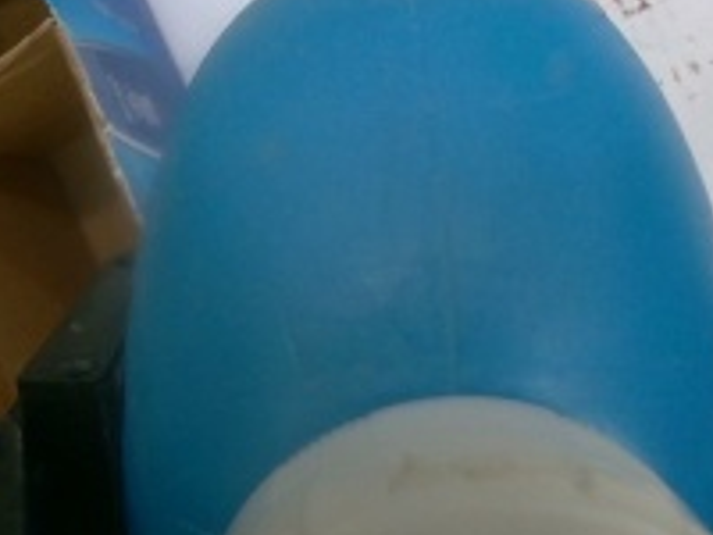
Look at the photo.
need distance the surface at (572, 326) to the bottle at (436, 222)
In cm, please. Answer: Approx. 1.5 centimetres.
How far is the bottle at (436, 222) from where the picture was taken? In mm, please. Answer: Approx. 72 millimetres.
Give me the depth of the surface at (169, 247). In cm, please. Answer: Approx. 7.8 centimetres.
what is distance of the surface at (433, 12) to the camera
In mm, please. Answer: Approx. 82 millimetres.
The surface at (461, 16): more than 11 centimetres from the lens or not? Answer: No.
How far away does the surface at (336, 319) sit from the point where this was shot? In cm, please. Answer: Approx. 7.0 centimetres.
